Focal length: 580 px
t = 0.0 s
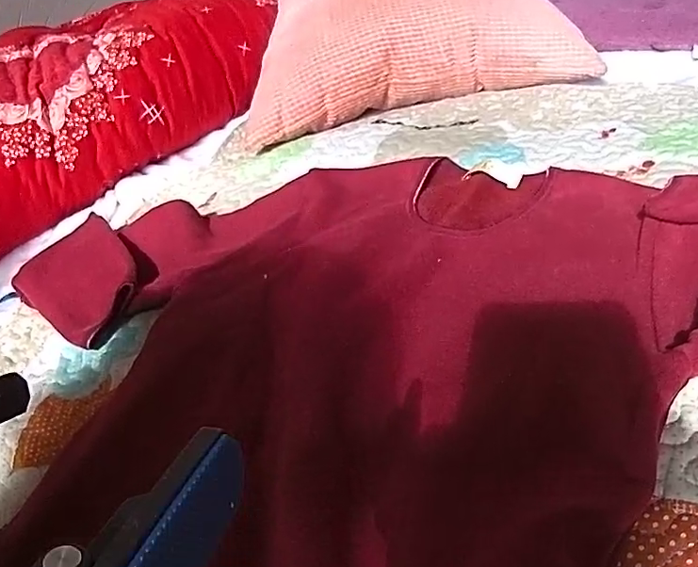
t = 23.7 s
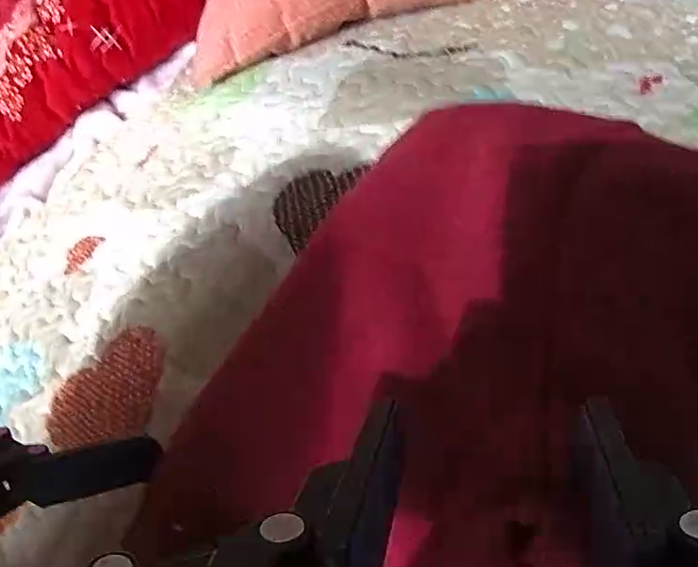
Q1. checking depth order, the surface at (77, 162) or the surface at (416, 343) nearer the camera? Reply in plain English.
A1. Between the surface at (77, 162) and the surface at (416, 343), the one that comes first in depth is the surface at (416, 343).

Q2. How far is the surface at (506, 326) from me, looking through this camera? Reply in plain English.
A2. The surface at (506, 326) is at a depth of 0.177m.

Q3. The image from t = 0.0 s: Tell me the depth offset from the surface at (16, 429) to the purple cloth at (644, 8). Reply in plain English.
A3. How much farther the purple cloth at (644, 8) is than the surface at (16, 429) from the camera: 0.352m.

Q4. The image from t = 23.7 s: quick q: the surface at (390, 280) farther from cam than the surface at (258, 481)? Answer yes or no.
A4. Yes

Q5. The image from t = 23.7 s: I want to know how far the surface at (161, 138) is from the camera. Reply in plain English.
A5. Measured from the camera, the surface at (161, 138) is 0.498m away.

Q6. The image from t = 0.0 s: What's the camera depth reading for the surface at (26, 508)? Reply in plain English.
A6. The distance from the camera to the surface at (26, 508) comes out to 0.281m.

